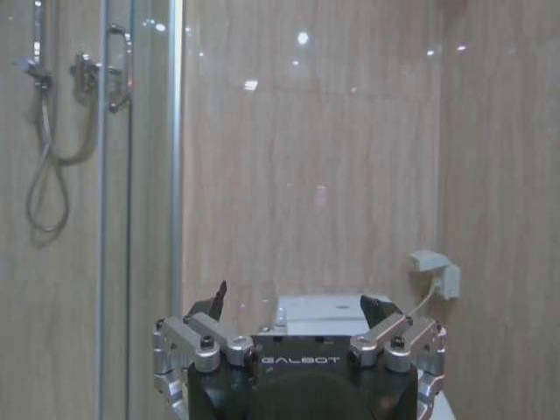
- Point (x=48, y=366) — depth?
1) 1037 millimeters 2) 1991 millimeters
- 1
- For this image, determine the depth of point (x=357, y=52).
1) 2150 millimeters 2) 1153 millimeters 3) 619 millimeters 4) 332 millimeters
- 2
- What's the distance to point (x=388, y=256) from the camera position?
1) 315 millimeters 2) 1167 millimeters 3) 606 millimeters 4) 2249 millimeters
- 2
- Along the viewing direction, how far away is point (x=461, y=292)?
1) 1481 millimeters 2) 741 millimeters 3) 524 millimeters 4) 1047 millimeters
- 4
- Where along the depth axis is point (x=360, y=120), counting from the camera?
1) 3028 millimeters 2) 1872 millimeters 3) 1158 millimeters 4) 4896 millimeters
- 3
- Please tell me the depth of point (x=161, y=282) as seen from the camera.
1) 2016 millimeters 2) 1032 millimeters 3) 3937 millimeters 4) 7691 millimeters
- 2
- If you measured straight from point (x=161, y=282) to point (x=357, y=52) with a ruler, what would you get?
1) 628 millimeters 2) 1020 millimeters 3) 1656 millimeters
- 2
